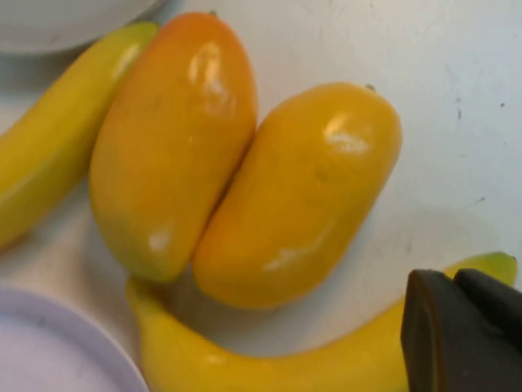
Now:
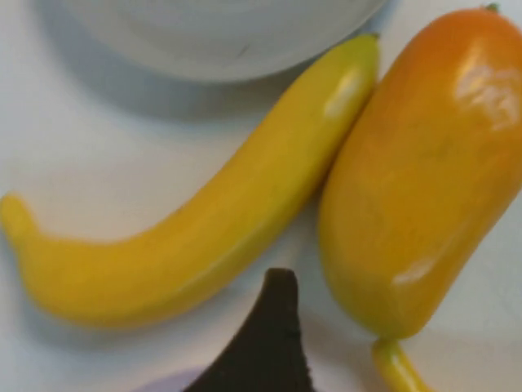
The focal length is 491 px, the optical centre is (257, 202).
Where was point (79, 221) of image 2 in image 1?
out of view
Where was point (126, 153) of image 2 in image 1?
out of view
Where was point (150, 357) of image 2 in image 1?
out of view
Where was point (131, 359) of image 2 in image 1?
out of view
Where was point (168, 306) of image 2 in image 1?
out of view
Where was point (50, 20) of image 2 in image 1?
out of view
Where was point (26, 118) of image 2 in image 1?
out of view
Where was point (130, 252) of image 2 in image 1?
out of view
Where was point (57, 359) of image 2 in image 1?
out of view
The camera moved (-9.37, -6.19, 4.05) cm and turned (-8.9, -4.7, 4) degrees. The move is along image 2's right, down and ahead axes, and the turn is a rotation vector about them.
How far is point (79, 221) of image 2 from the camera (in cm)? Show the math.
Match in image 1: out of view, so can't triangulate
Depth by eye ≈ 23.7 cm
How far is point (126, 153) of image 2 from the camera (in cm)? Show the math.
Match in image 1: out of view, so can't triangulate
Depth by eye ≈ 23.4 cm
